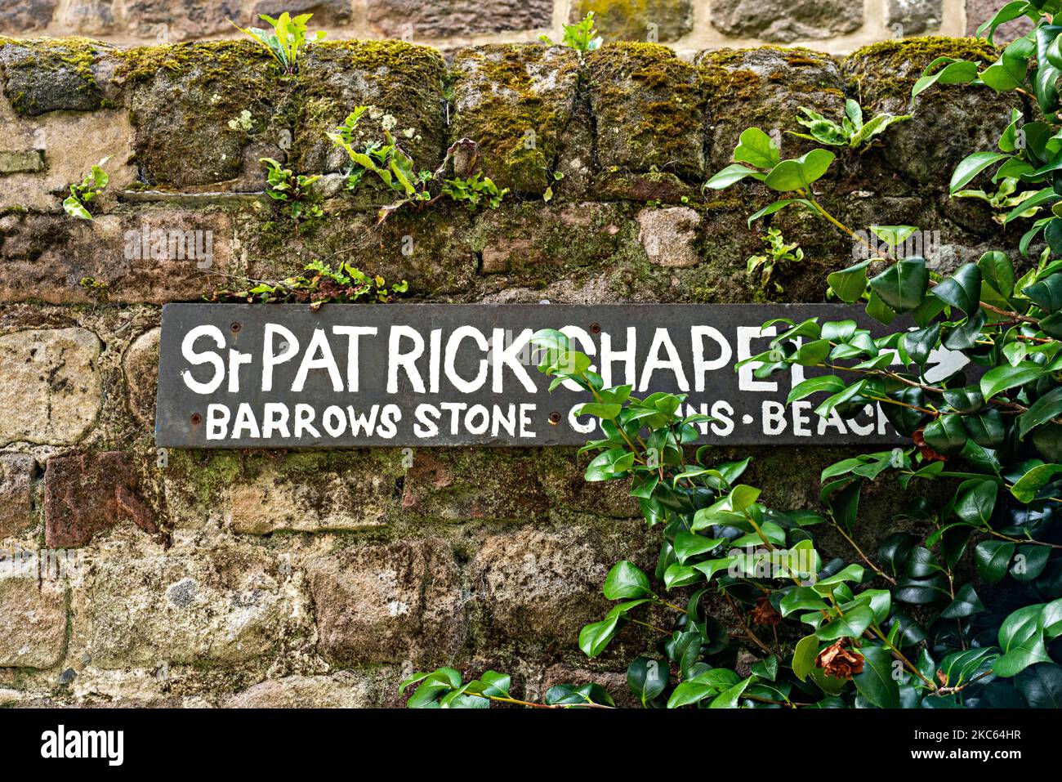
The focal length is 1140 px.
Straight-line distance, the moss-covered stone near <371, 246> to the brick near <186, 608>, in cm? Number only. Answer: 51.5
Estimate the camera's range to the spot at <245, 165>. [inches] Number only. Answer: 59.2
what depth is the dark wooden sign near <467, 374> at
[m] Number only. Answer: 1.417
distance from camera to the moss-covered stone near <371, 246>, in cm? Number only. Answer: 148.6
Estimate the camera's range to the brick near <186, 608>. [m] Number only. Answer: 1.427
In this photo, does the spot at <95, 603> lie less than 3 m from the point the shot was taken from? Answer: Yep
